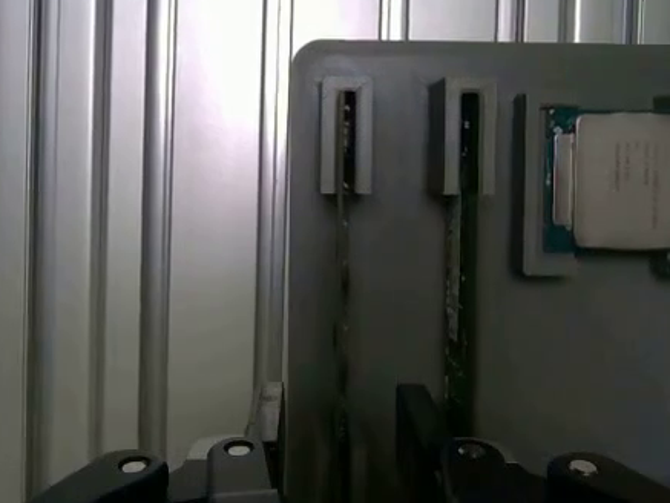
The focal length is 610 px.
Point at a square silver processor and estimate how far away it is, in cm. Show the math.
Pixel: (635, 193)
Endpoints: (636, 114), (636, 249)
Size in pixels = 249 - 114 = 135 px
Physical size ≈ 4.2 cm
Depth = focal length × physical size / size in pixels = 610 × 4.2 / 135 = 19.0 cm
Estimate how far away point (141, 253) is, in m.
0.207
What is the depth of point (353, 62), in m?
0.200
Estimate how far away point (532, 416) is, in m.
0.200
